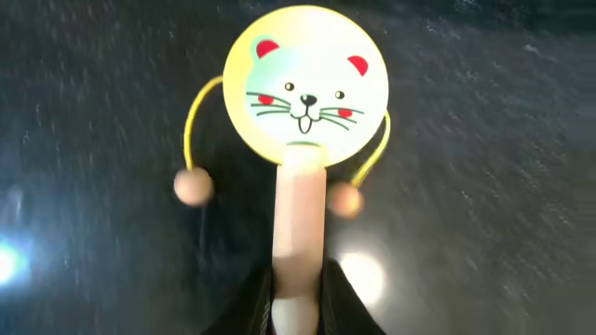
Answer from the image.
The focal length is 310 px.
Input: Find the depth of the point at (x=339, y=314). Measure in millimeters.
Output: It's roughly 66 mm from the lens.
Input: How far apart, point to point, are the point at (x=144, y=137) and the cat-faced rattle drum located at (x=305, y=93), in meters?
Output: It comes to 0.058 m.
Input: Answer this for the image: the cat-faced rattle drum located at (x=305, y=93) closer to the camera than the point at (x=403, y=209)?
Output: yes
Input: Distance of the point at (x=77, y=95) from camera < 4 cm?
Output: no
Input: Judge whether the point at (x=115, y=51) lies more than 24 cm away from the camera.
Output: no
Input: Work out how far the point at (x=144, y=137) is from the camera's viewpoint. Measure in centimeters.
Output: Maybe 10.3 cm.
